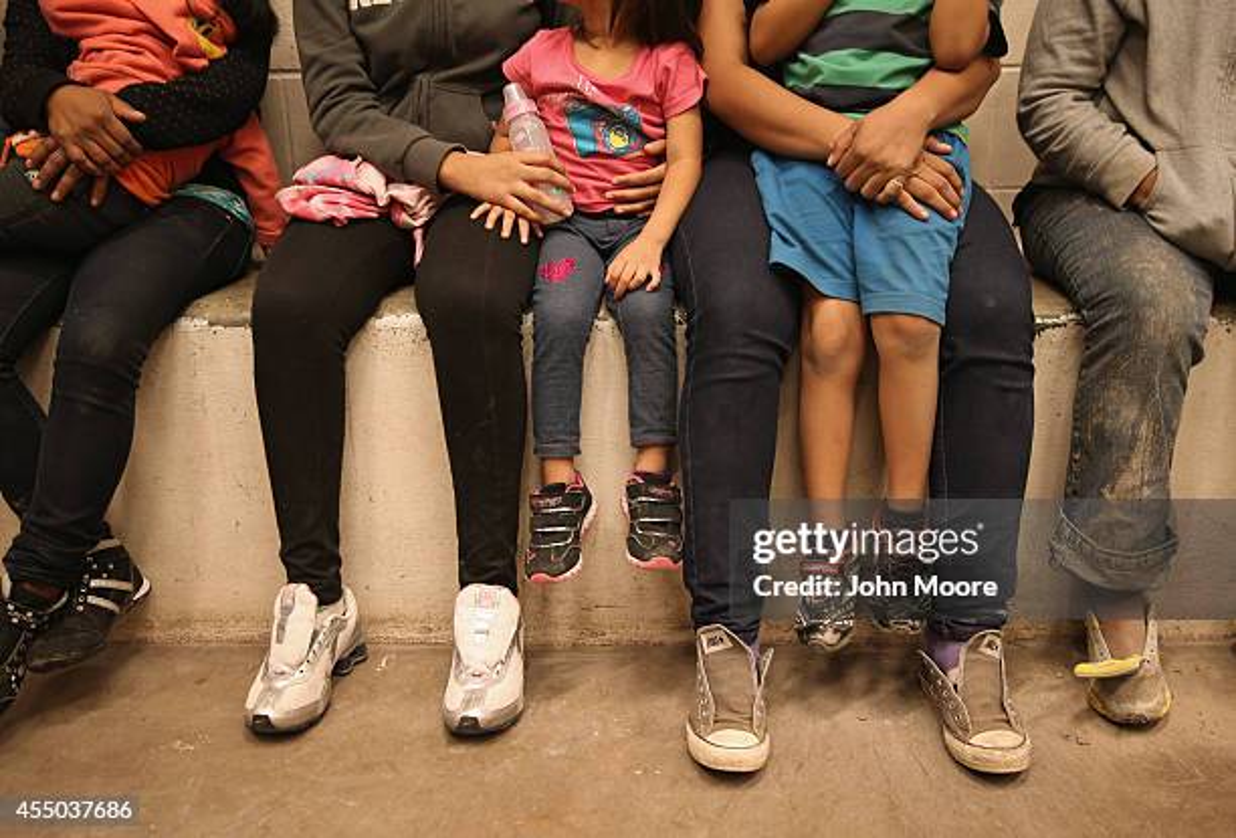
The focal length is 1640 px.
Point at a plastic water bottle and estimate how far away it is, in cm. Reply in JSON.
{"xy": [532, 140], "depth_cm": 229.7}
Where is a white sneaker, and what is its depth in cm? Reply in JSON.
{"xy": [303, 661], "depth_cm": 221.0}
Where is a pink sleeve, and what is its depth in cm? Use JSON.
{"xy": [679, 79], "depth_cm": 230.4}
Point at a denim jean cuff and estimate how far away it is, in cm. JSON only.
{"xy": [1109, 560], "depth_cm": 218.0}
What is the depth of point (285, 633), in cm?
220.9
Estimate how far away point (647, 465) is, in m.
2.243
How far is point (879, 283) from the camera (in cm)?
213.1
